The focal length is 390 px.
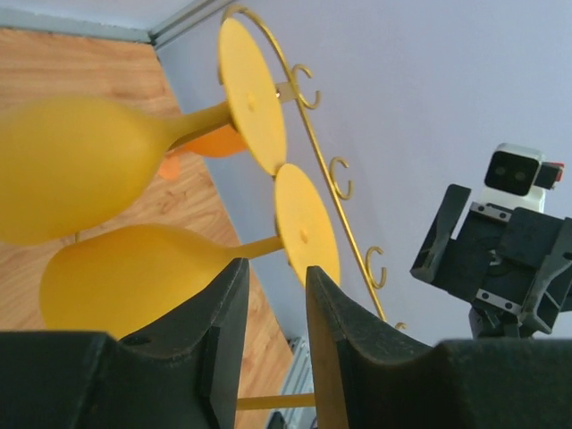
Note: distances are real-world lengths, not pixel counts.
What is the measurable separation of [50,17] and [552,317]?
27.27 inches

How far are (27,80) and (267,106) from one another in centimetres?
41.0

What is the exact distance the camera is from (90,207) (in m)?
0.201

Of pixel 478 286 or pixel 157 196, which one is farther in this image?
pixel 157 196

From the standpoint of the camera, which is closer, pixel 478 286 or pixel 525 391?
pixel 525 391

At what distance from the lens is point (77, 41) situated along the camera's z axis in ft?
1.804

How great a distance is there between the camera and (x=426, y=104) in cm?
68.0

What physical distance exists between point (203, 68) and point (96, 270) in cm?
64.5

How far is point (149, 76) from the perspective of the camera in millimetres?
682

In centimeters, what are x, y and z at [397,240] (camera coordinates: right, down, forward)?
(22.2, 5.3, 77.8)

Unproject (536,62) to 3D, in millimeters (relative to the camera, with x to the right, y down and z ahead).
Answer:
(394, -240, 613)

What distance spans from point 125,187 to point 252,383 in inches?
22.80

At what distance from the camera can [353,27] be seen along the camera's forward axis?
2.207 feet

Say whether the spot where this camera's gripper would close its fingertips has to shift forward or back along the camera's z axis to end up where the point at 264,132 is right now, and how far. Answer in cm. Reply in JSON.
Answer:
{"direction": "forward", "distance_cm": 3.9}

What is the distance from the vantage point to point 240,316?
0.117m

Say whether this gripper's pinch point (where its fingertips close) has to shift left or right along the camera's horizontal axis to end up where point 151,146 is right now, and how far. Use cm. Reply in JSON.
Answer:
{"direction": "left", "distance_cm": 6.7}

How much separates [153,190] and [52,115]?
1.387 feet

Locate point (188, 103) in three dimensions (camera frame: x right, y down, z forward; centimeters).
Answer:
(-20.7, -23.4, 80.9)

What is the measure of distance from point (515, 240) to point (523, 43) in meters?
0.420

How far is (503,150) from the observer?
1.239 feet

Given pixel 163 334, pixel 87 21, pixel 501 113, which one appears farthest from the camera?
pixel 501 113

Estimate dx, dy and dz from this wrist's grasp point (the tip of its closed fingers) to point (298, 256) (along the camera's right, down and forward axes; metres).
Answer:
(0.010, 0.000, 0.038)

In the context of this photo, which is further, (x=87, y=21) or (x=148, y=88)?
(x=148, y=88)

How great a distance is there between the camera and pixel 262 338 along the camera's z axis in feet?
2.495

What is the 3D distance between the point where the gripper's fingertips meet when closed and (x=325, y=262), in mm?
74

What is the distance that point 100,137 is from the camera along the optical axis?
0.628ft

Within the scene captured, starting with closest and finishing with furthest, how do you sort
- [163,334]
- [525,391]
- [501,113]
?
1. [525,391]
2. [163,334]
3. [501,113]
